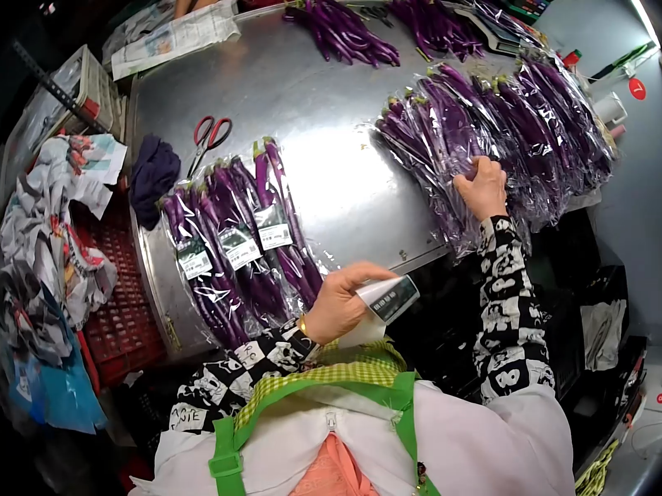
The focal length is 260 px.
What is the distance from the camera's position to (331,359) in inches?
15.42

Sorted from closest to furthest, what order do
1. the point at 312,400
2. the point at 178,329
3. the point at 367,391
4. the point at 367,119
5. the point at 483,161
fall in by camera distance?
1. the point at 367,391
2. the point at 312,400
3. the point at 483,161
4. the point at 178,329
5. the point at 367,119

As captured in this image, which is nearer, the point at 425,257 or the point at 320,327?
the point at 320,327

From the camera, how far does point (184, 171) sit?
21.28 inches

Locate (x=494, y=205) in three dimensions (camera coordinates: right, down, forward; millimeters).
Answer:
(258, -67, 340)

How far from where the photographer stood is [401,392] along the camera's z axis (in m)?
0.18

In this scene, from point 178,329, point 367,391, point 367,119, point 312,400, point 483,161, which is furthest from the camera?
point 367,119

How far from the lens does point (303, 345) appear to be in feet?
0.97

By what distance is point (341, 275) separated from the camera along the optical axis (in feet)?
0.99

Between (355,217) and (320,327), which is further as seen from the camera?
(355,217)

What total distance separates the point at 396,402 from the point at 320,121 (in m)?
0.61

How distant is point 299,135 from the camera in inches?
22.61

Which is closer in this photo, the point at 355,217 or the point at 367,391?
the point at 367,391

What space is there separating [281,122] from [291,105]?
59mm

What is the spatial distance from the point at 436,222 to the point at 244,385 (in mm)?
525

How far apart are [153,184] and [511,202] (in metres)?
0.89

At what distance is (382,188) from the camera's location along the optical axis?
1.903 ft

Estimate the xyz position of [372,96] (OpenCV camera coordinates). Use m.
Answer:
(0.111, -0.425, 0.614)

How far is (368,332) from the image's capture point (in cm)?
33.0

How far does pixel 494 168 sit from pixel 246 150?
0.53 meters

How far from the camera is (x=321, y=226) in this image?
0.55 metres

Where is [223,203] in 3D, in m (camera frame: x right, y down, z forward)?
(-0.222, -0.092, 0.490)

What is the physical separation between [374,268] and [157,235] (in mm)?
534
